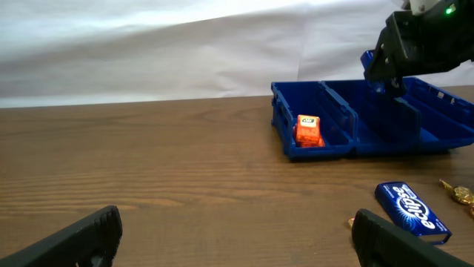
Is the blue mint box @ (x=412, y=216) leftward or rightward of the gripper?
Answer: Pretty sure it's right.
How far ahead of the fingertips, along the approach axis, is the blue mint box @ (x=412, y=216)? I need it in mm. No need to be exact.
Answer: I'd say 141 mm.
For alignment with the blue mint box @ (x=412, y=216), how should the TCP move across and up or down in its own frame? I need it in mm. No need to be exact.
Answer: You'd move 195 mm to the right and 128 mm down.
